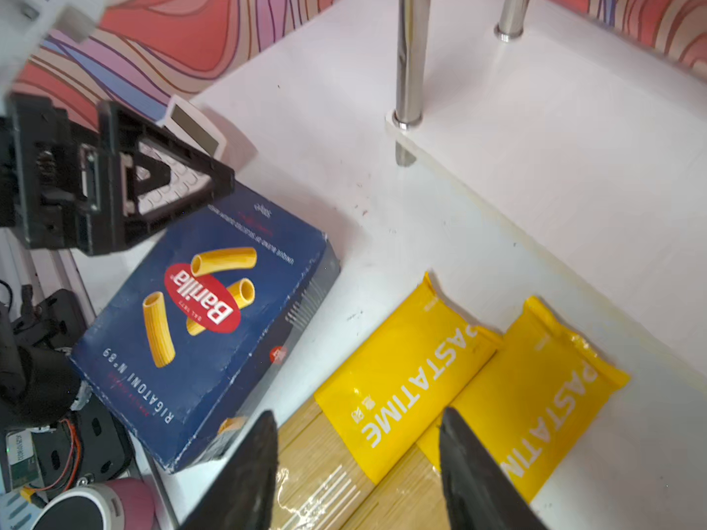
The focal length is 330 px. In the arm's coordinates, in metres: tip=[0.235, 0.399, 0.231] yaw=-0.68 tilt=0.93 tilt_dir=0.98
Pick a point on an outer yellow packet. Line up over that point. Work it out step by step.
Outer yellow packet: pixel (383, 397)
Going straight down, the gripper lands at: (376, 416)
Error right in the image ≈ 0.006 m
Error up in the image ≈ 0.012 m
Image right, in the arm's axes = (cos(yaw), sin(yaw)) = (cos(-0.68), sin(-0.68)) = (0.778, -0.629)
Image up, in the arm's axes = (-sin(yaw), cos(yaw)) = (0.629, 0.778)
Move = error right × image right + error up × image up = 0.006 × (0.778, -0.629) + 0.012 × (0.629, 0.778) = (0.012, 0.006) m
Target = tip + move = (0.235, 0.399) + (0.012, 0.006) = (0.247, 0.405) m
Distance to move = √(0.012² + 0.006²) = 0.013 m
Lined up already (within 0.02 m)? 0.013 < 0.02, so yes
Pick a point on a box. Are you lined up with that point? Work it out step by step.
Box: pixel (179, 357)
Going straight down, the gripper lands at: (376, 416)
Error right in the image ≈ -0.155 m
Error up in the image ≈ 0.041 m
Image right, in the arm's axes = (cos(yaw), sin(yaw)) = (cos(-0.68), sin(-0.68)) = (0.778, -0.629)
Image up, in the arm's axes = (-sin(yaw), cos(yaw)) = (0.629, 0.778)
Move = error right × image right + error up × image up = -0.155 × (0.778, -0.629) + 0.041 × (0.629, 0.778) = (-0.095, 0.129) m
Target = tip + move = (0.235, 0.399) + (-0.095, 0.129) = (0.140, 0.528) m
Distance to move = √((-0.095)² + 0.129²) = 0.160 m
Lined up (within 0.02 m)? 0.160 ≥ 0.02, so no
